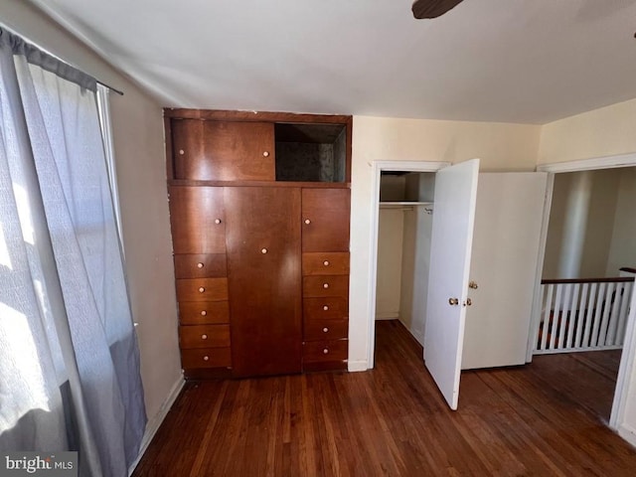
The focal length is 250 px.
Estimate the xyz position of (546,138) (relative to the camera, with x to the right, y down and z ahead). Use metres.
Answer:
(2.05, -0.90, 2.24)

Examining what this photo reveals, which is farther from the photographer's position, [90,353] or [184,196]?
[184,196]

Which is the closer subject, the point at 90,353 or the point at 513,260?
the point at 90,353

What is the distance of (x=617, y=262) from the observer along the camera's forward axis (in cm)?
344

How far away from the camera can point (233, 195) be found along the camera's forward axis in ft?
6.72

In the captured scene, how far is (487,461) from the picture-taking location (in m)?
1.54

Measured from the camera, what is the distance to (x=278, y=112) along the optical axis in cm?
202

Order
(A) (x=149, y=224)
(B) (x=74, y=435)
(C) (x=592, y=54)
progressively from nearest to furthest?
(B) (x=74, y=435) < (C) (x=592, y=54) < (A) (x=149, y=224)

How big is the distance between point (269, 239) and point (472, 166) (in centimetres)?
160

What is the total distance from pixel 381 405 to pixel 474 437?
2.07 ft

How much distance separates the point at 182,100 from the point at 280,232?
1199 mm

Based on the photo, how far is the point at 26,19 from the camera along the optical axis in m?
0.93

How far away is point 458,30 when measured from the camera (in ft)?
3.37

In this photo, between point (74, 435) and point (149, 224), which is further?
point (149, 224)

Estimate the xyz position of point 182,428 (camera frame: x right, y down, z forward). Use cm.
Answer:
(-96, 135, 177)

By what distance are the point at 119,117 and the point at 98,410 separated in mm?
1514

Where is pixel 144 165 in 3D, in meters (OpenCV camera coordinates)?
(-1.18, -0.50, 1.69)

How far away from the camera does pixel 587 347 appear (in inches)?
107

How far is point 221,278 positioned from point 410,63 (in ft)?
6.55

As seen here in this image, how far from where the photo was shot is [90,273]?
1134mm

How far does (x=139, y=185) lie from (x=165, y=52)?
0.82 m

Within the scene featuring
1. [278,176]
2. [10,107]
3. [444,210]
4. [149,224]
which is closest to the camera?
[10,107]

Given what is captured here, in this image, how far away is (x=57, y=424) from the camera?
0.91 meters
